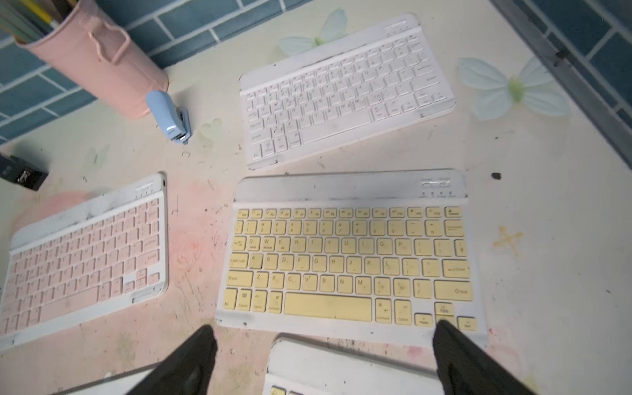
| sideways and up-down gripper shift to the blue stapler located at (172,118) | 20 cm to the left / 5 cm up |
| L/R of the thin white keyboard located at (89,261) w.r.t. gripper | left |
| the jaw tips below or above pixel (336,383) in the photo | above |
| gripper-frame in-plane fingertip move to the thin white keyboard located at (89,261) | 30 cm to the left / 10 cm down |
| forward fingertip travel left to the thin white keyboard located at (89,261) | 16 cm |
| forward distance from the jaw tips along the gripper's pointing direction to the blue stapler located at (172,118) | 24 cm |
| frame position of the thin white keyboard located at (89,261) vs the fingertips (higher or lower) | higher |
